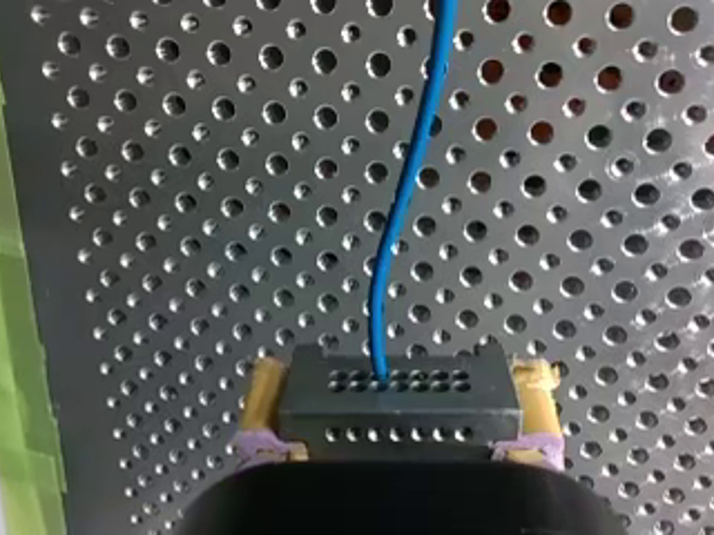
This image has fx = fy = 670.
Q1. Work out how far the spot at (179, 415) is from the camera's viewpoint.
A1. 33.4 cm

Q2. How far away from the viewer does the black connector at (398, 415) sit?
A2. 10.6 cm

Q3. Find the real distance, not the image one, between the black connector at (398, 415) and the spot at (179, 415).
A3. 25.2 cm

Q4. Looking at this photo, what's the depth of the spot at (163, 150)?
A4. 27.3 cm

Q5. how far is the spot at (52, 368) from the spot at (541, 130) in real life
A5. 25.6 cm

